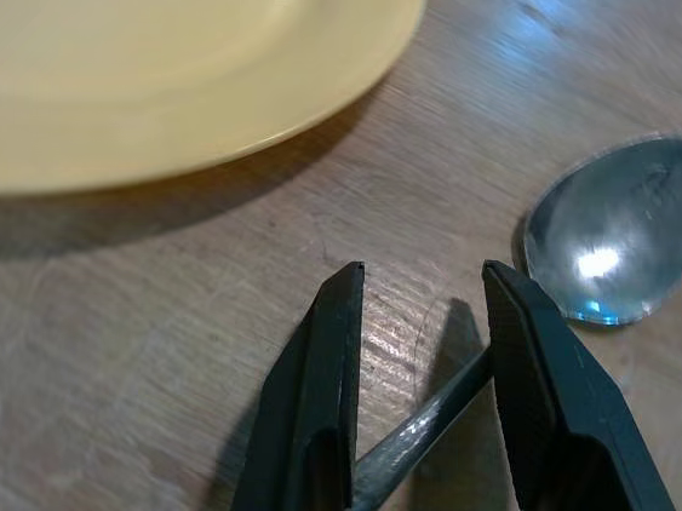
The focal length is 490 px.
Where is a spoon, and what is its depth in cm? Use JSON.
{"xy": [622, 228], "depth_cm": 11.9}
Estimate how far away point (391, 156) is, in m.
0.126
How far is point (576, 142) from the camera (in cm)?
14.2
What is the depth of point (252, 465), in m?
0.061
